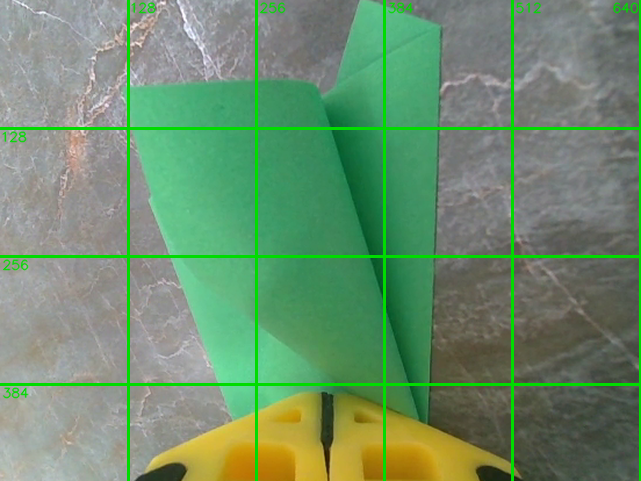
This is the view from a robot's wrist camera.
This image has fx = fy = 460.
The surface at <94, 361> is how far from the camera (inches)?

6.4 inches.

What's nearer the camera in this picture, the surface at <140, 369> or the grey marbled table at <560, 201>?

The grey marbled table at <560, 201>.

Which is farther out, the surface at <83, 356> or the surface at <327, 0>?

The surface at <83, 356>.

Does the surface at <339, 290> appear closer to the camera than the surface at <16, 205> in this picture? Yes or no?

Yes.

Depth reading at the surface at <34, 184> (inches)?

6.0 inches.

